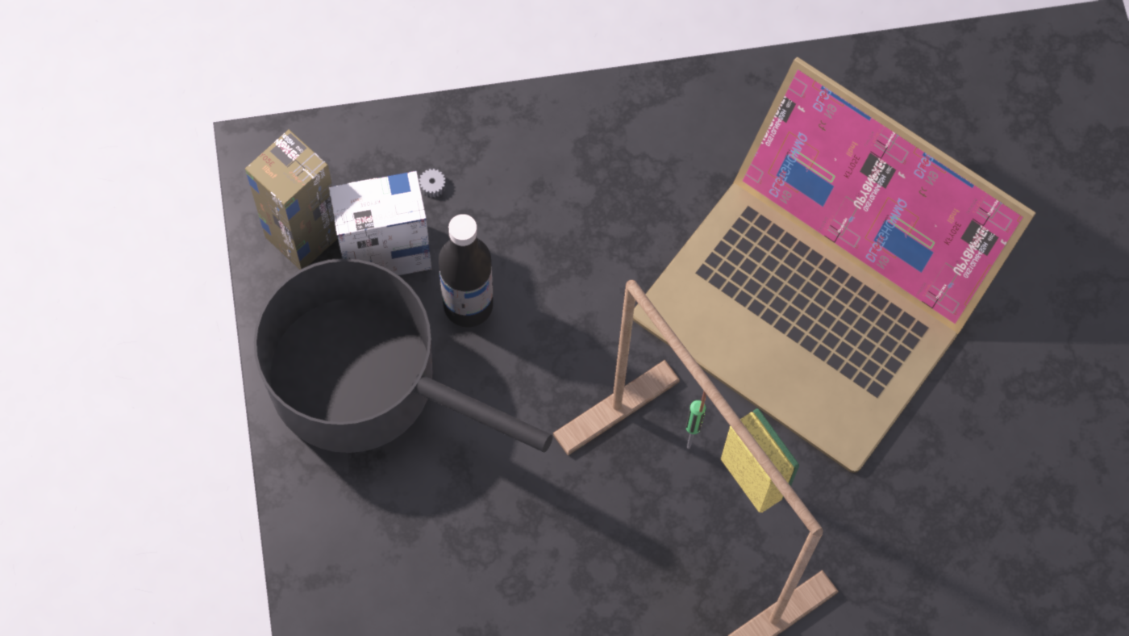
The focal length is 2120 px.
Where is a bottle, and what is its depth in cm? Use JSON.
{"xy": [465, 274], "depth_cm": 238.6}
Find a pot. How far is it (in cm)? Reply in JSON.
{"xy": [357, 360], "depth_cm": 250.6}
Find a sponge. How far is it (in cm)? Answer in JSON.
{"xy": [751, 467], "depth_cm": 211.1}
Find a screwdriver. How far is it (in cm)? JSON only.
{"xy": [694, 420], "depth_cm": 218.1}
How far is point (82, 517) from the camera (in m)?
3.354
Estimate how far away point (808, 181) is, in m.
2.526
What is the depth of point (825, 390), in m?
2.493
